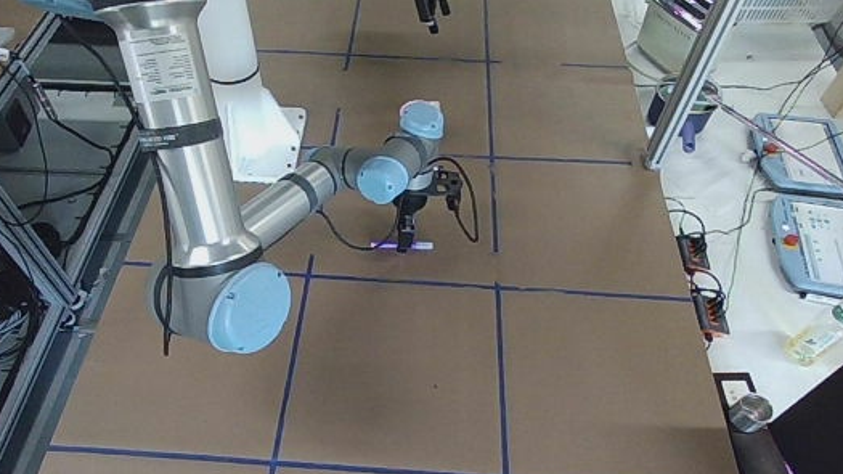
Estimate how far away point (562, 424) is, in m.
1.062
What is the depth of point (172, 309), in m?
0.752
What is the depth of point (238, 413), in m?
1.075
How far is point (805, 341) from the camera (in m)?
1.212
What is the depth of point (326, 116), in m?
1.556
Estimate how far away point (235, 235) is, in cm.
71.3
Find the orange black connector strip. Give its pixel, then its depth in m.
(712, 307), 1.280 m
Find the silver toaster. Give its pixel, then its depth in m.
(675, 15), 1.751 m
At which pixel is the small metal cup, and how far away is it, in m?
(750, 413), 1.087 m
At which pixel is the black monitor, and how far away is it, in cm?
(840, 444), 85.8 cm
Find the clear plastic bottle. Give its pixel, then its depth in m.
(808, 344), 1.208 m
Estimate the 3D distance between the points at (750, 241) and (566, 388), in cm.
71.5
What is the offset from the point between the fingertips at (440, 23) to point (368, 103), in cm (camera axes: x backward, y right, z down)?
-6.3, -18.8, 18.6
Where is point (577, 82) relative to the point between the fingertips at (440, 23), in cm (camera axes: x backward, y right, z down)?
-11.3, 38.7, 11.2
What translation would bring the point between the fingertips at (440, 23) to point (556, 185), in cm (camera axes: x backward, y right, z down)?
11.0, 26.6, 43.8
